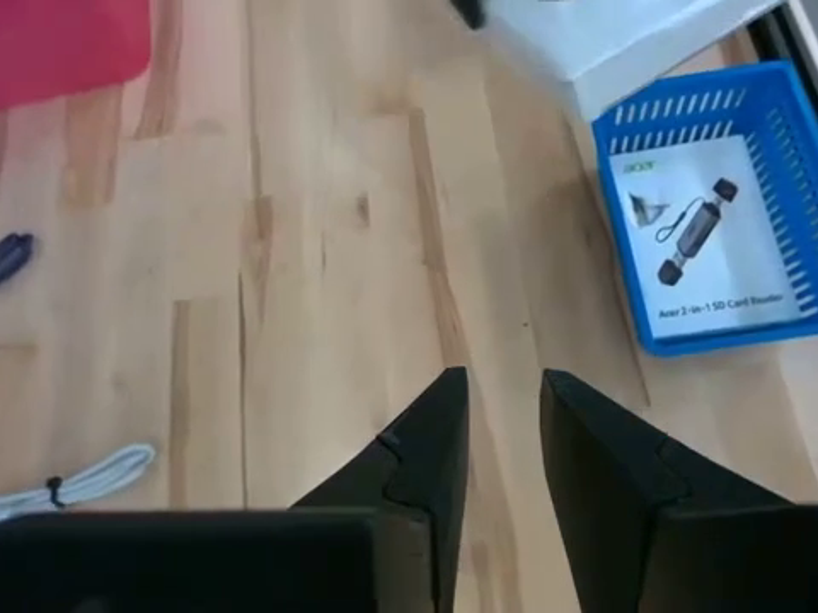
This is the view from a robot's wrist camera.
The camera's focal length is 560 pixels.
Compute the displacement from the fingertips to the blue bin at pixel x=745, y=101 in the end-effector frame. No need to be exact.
right 15 cm, up 5 cm, forward 24 cm
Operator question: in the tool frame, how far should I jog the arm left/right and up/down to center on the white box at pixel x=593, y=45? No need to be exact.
right 2 cm, up 7 cm
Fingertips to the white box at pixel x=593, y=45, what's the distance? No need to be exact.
9 cm
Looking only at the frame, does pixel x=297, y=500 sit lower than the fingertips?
yes
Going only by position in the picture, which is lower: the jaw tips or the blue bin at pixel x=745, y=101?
the jaw tips
